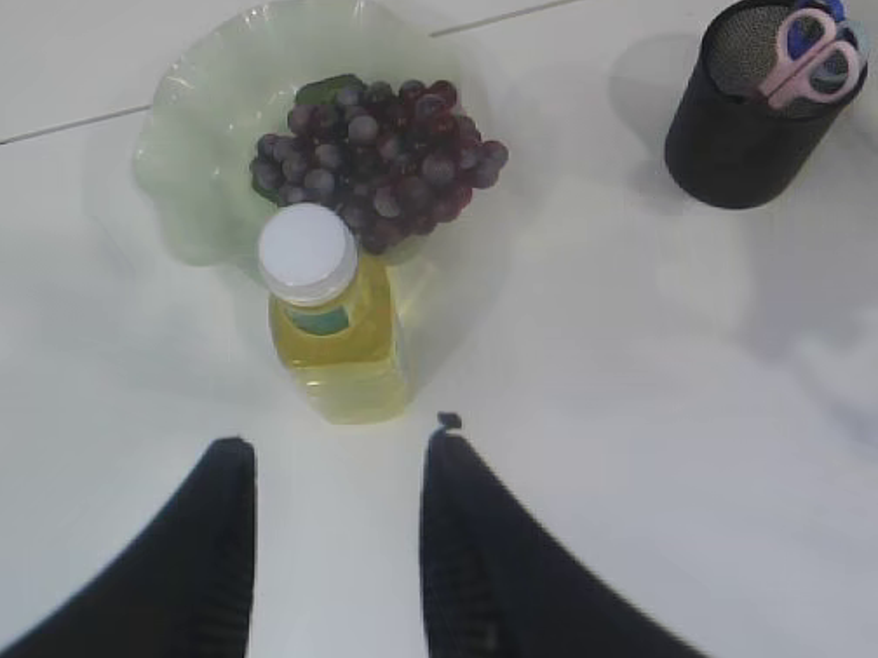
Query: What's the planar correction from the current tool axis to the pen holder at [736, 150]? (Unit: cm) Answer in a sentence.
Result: It's 22.7 centimeters to the right and 3.4 centimeters down in the gripper's frame.
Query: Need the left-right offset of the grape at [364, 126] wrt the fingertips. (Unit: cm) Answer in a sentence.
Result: Taken left-right from the claw, the grape at [364, 126] is located 2.1 centimeters to the right.
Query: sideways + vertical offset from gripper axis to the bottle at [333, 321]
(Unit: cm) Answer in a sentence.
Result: It's 0.1 centimeters to the right and 8.4 centimeters down in the gripper's frame.
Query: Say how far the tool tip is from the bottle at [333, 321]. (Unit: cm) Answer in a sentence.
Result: The straight-line distance between the gripper tips and the bottle at [333, 321] is 26.8 centimeters.
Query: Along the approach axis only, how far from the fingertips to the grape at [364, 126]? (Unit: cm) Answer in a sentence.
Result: Ignoring sideways offset, the grape at [364, 126] is ahead of the fingertips along the tool axis by 41.4 centimeters.
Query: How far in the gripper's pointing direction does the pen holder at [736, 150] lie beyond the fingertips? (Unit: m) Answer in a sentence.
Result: Measured along the approach axis, the fingertips are short of the pen holder at [736, 150] by 0.378 meters.
